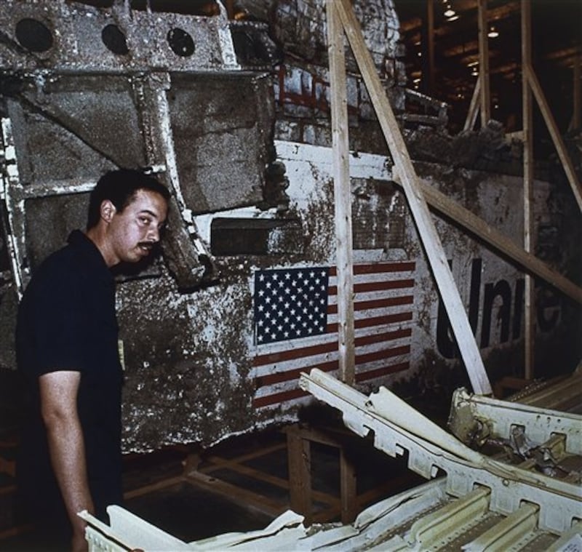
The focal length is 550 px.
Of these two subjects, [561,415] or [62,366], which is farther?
[561,415]

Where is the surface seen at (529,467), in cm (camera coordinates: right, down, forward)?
(108, 86, 246)

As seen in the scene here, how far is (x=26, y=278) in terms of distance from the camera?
2.91 metres

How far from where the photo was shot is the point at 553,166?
739 cm

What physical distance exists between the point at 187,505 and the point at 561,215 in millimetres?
6070

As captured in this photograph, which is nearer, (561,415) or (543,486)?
(543,486)

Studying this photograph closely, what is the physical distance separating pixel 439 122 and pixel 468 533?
13.9 ft

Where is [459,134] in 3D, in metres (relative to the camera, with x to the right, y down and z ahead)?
(1.72, -1.45, 5.59)

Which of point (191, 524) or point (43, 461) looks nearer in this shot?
point (43, 461)

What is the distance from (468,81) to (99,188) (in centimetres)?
1154

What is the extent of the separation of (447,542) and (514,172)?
555cm

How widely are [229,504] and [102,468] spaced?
3.08m

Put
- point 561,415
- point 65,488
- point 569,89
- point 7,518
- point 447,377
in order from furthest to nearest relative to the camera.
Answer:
point 569,89 > point 447,377 > point 7,518 > point 561,415 > point 65,488

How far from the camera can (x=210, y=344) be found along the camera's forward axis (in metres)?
3.64

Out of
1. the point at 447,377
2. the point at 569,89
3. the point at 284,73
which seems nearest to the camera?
the point at 284,73

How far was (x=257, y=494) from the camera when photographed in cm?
517

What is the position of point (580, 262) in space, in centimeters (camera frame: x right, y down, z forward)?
(414, -20, 779)

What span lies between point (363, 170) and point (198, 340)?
2.09 meters

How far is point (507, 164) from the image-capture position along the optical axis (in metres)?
6.37

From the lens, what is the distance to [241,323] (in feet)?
12.4

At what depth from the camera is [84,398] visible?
7.02ft

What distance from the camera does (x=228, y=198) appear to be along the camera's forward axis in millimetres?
3682

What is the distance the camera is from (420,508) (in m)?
2.14
